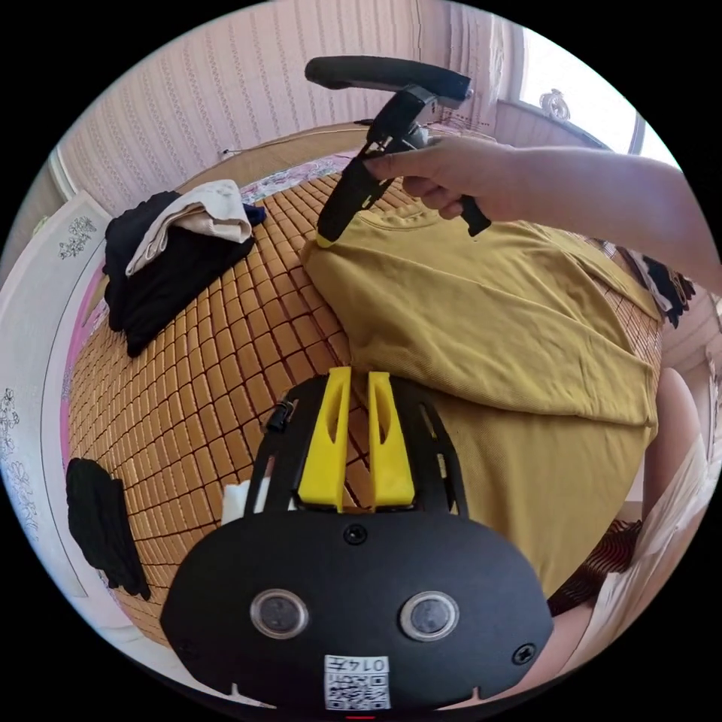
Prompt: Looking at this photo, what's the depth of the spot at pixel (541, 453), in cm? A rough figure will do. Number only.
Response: 16

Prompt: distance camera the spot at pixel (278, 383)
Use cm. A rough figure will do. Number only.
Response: 20

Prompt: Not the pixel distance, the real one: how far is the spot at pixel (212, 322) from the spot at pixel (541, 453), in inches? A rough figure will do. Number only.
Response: 16

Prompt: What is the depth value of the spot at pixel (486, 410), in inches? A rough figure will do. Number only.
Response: 7

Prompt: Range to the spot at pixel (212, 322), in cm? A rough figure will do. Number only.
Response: 24

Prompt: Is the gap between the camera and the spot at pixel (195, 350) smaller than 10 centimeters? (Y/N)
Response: N

